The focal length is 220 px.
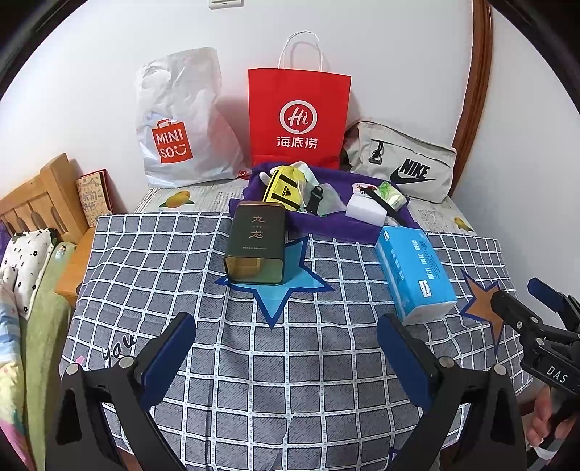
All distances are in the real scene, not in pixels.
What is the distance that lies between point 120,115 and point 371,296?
0.821m

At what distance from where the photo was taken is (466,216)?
617 millimetres

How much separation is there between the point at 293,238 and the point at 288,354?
201 mm

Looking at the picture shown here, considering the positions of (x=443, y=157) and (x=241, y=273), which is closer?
(x=241, y=273)

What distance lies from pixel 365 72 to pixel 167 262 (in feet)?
2.219

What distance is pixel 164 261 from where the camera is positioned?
1.098ft

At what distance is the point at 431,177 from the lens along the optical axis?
1.596 feet

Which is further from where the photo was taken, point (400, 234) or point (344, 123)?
point (344, 123)

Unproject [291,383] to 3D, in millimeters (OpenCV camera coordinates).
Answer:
(6, 152, 227)

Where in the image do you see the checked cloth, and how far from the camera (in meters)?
[253, 362], 0.241 meters

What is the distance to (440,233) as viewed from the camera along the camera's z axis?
413 millimetres

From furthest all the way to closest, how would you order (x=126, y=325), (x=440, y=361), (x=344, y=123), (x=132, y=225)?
(x=344, y=123) → (x=132, y=225) → (x=126, y=325) → (x=440, y=361)

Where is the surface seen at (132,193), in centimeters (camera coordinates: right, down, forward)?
(-56.5, -21.4, 65.8)

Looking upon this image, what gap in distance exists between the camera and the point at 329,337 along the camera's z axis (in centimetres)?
26.7

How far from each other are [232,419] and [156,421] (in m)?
0.095

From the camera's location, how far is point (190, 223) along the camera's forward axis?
0.381 meters

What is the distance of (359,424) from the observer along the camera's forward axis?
7.46 inches

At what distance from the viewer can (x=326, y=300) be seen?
31.1cm
